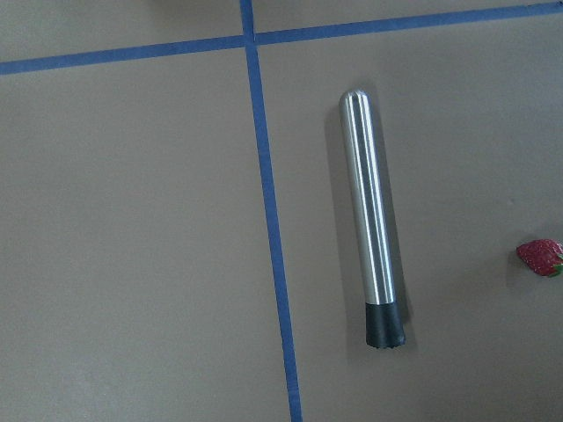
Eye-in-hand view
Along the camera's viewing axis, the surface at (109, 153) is 34 cm out.
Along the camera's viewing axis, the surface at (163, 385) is 35 cm out.
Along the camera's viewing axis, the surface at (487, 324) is 35 cm out.
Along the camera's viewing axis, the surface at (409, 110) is 34 cm out.
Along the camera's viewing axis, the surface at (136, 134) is 34 cm out.
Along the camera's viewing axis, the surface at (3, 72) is 33 cm out.
